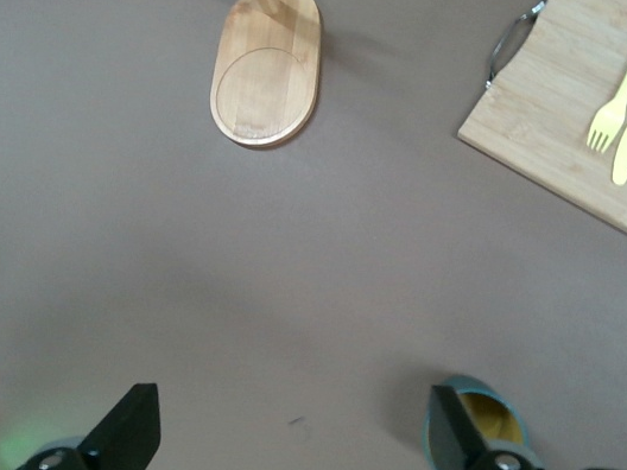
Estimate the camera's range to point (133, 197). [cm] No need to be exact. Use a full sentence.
From the lens, point (133, 197) is about 60 cm away.
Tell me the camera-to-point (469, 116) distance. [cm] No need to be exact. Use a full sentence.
In camera coordinates, point (469, 116) has a depth of 49 cm.
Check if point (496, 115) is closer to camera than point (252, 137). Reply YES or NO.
YES.
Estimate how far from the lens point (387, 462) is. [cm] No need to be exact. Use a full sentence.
The z-distance from the camera to point (387, 462) is 47 cm.
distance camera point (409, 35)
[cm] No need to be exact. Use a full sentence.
In this image, the depth of point (409, 35) is roughly 54 cm.
